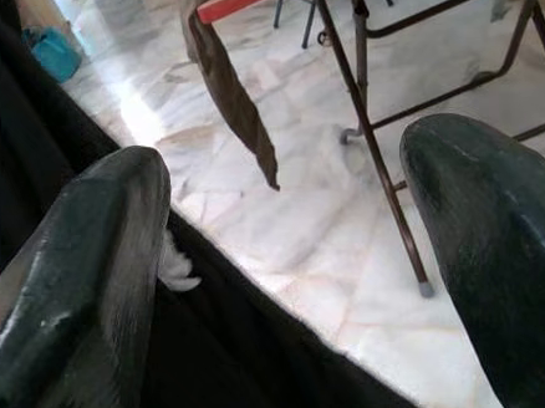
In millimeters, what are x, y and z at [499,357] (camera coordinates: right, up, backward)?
(32, -21, -73)

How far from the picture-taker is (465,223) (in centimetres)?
7.7

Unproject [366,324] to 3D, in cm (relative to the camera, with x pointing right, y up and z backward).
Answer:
(18.0, -23.0, -99.5)

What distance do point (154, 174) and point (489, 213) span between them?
0.054 metres

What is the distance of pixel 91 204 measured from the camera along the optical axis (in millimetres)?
67

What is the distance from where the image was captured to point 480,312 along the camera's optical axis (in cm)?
7.6

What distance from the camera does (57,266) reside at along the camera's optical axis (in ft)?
0.197

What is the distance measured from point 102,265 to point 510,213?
52 mm

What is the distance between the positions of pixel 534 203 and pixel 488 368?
0.091 feet

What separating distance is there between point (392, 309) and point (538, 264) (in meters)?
0.977

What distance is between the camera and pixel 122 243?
0.066 metres

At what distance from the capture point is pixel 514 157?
0.074m

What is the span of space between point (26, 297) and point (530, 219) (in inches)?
2.44

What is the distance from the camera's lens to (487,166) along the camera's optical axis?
0.238 feet

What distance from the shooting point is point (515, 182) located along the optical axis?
68 mm

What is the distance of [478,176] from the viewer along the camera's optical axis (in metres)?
0.073

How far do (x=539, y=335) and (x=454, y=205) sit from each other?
2.3 centimetres

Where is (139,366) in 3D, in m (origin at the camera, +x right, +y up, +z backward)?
(-0.020, -0.024, -0.076)
